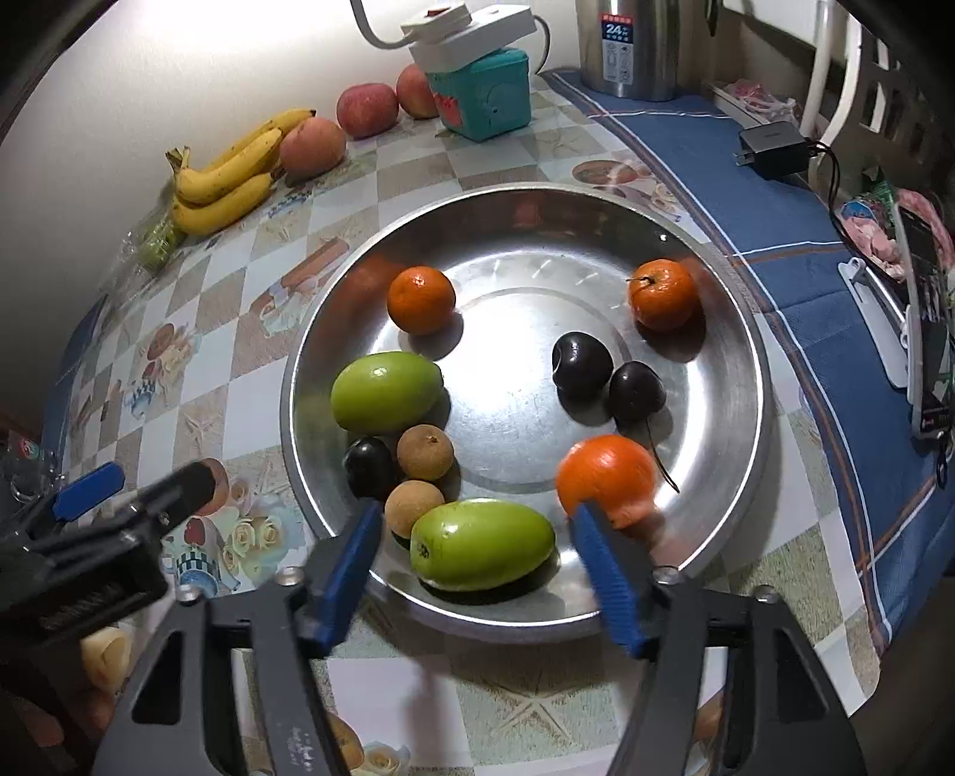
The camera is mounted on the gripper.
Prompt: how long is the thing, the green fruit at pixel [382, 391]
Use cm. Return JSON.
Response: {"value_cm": 5.3}

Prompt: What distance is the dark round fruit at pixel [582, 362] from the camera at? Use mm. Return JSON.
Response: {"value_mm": 155}

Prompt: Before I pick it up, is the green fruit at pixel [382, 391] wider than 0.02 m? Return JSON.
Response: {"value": true}

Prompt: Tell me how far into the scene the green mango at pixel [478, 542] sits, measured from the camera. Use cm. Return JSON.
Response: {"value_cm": 12.3}

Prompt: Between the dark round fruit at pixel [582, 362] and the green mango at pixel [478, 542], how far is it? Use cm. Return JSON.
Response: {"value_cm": 8.7}

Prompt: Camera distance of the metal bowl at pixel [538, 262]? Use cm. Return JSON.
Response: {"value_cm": 20.4}

